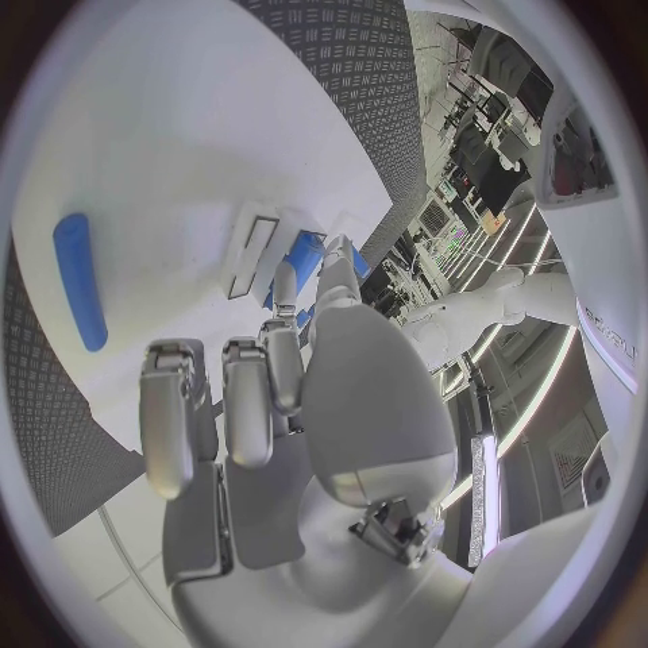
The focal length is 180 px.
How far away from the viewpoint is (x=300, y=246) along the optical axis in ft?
0.41

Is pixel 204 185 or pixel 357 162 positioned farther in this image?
pixel 357 162

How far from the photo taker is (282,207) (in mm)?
115

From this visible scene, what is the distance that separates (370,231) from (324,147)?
0.22 m

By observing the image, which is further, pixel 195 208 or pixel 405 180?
pixel 405 180

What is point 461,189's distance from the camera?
5.776ft

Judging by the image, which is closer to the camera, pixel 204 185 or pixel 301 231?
pixel 204 185

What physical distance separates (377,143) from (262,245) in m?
0.14

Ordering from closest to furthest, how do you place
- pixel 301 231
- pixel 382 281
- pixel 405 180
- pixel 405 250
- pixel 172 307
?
pixel 172 307 < pixel 301 231 < pixel 405 180 < pixel 405 250 < pixel 382 281

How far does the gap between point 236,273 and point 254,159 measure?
56 mm

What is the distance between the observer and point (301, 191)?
0.381ft

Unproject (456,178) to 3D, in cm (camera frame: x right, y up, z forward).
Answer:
(189.4, 157.9, 173.5)

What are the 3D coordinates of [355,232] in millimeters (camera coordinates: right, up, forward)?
(55, 106, 249)

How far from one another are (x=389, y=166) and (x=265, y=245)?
7.09 inches

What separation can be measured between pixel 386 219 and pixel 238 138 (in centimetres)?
33.4

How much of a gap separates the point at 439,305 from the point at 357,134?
32.7 cm

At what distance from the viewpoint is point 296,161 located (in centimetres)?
9.4

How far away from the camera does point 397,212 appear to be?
35.0 centimetres

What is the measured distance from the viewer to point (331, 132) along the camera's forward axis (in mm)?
94

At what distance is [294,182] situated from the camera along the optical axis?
0.11m

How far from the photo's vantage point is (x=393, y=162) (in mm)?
179

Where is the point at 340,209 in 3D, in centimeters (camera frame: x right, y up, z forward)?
(2.4, 9.4, 17.4)

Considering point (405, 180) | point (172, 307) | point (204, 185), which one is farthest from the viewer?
point (405, 180)
